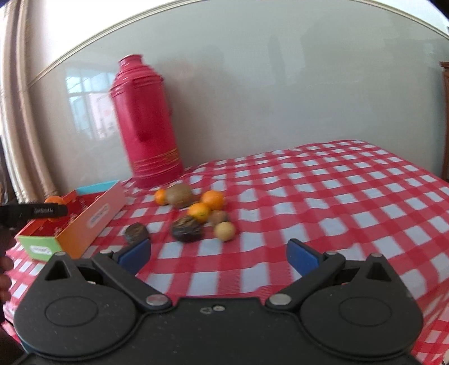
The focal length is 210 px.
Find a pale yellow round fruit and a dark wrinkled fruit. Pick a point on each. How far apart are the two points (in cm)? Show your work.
Pale yellow round fruit: pixel (224, 231), depth ~ 26.6 cm
Dark wrinkled fruit: pixel (187, 229), depth ~ 28.1 cm
Difference across the image ~ 5.2 cm
Depth difference = 28.1 - 26.6 = 1.5 cm
Distance = sqrt(difference across the image**2 + depth difference**2) = sqrt(5.2**2 + 1.5**2) = 5.4 cm
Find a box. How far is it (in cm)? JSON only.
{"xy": [93, 219], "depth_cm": 33.9}
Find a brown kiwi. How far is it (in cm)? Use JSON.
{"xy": [180, 194], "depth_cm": 37.8}
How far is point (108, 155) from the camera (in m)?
0.67
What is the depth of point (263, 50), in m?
0.52
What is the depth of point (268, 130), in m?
0.61
